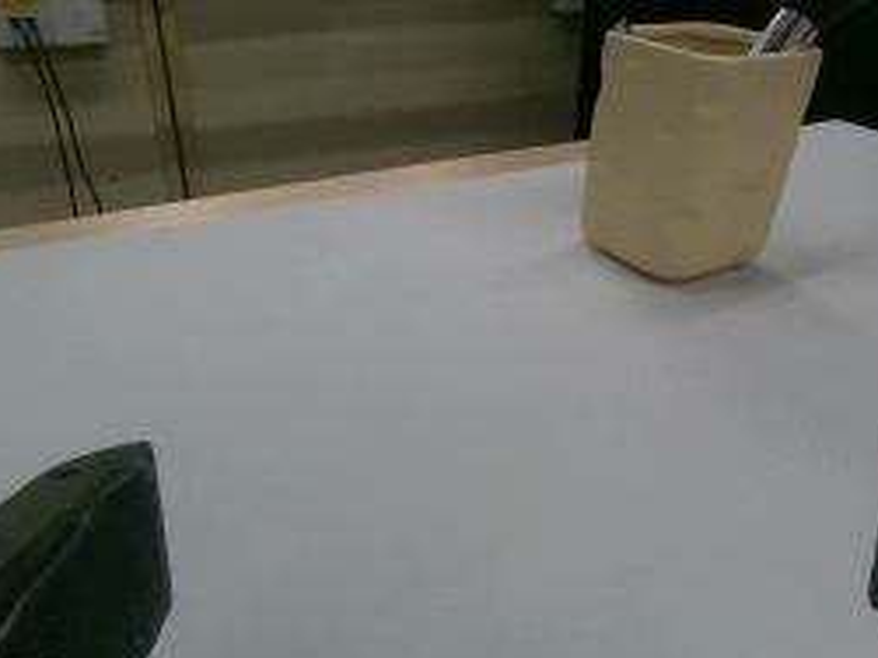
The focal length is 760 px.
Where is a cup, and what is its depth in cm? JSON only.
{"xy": [697, 113], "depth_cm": 33.7}
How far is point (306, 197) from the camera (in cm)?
52.5
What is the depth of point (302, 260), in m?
0.399
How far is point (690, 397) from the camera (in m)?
0.306
